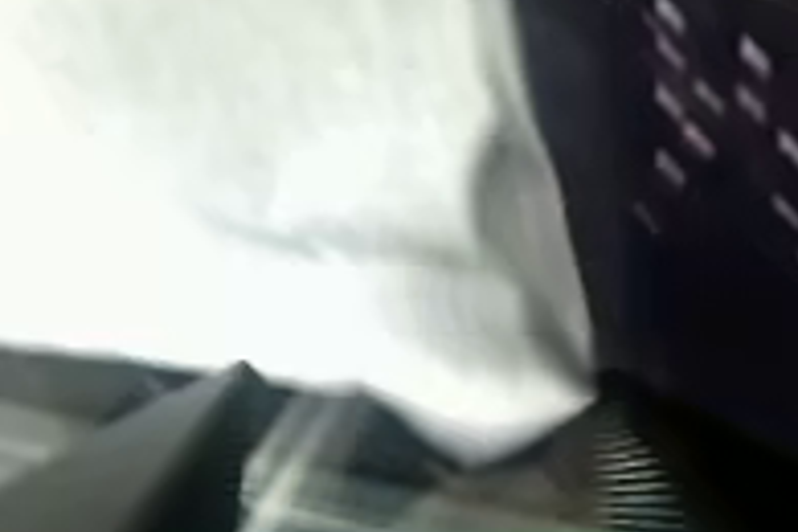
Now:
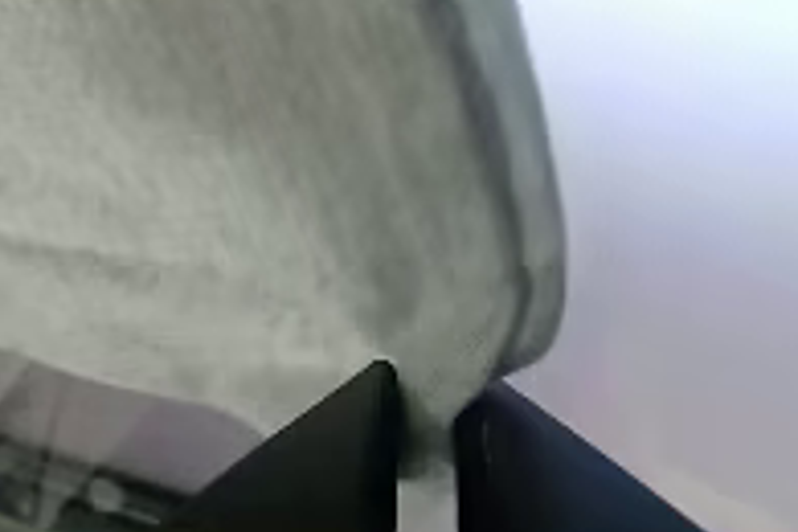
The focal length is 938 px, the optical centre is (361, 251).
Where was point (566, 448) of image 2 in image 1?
on the gripper
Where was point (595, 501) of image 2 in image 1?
on the gripper
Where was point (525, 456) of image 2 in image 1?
on the gripper
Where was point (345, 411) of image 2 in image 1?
on the gripper
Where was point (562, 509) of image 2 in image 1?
on the gripper
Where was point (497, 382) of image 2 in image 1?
on the gripper
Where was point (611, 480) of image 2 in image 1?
on the gripper
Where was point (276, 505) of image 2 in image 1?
on the gripper
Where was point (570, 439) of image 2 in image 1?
on the gripper
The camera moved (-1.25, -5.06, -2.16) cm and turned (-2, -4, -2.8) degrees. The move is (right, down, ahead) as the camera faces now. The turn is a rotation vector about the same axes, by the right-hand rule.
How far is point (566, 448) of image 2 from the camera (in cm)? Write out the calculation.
Match in image 1: it moves with the camera, so can't triangulate
Depth ≈ 12.7 cm
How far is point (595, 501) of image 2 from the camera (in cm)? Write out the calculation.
Match in image 1: it moves with the camera, so can't triangulate
Depth ≈ 11.1 cm
